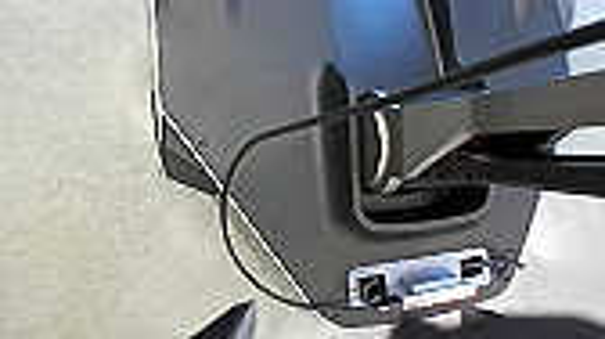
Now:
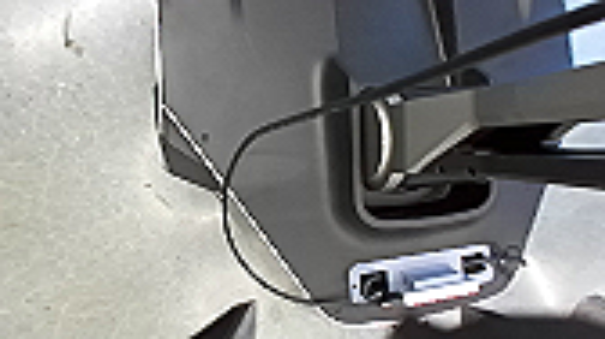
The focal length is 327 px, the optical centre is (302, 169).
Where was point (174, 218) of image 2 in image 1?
[173, 224]
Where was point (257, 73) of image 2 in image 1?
[255, 79]
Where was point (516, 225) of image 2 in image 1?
[513, 229]
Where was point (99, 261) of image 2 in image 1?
[99, 266]
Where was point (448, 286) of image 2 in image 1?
[444, 290]
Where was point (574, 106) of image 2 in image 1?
[570, 113]
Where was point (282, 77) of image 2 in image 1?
[280, 83]
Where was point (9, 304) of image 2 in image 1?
[6, 310]
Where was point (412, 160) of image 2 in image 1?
[410, 164]
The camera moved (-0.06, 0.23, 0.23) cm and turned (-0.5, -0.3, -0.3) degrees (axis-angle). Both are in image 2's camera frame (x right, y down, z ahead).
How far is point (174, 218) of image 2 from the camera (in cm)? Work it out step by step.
Match in image 1: (173, 224)
Lens distortion: small
Without the rotation = (173, 224) rotated by (0.5, 0.3, 0.3) degrees = (175, 220)
Disparity in y = 220 - 218 = 2 px, too small to triangulate
Depth by eye ~ 67.3 cm
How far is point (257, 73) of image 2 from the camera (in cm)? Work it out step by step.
Match in image 1: (255, 79)
Lens distortion: small
Without the rotation = (255, 79) rotated by (0.5, 0.3, 0.3) degrees = (257, 76)
Disparity in y = 76 - 73 = 3 px, too small to triangulate
Depth by eye ~ 41.3 cm
